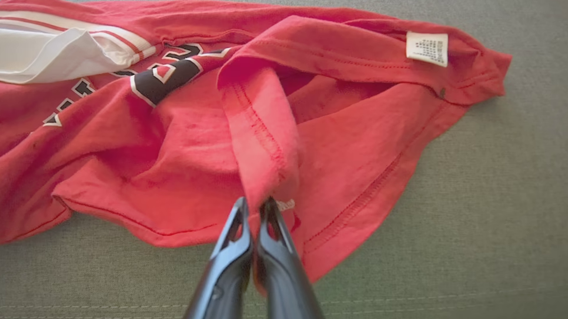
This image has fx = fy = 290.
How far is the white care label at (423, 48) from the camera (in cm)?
18.4
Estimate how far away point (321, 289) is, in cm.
17.9
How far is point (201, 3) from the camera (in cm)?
23.9
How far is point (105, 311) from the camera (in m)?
0.188
